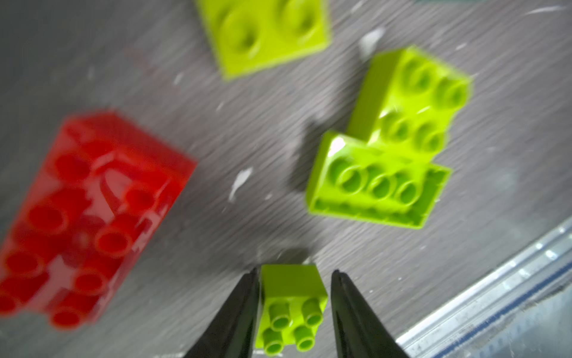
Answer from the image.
Guess how far the lime square brick at <295, 295> is from the lens.
[1] 9 cm
[2] 5 cm
[3] 2 cm
[4] 1 cm
Answer: [1]
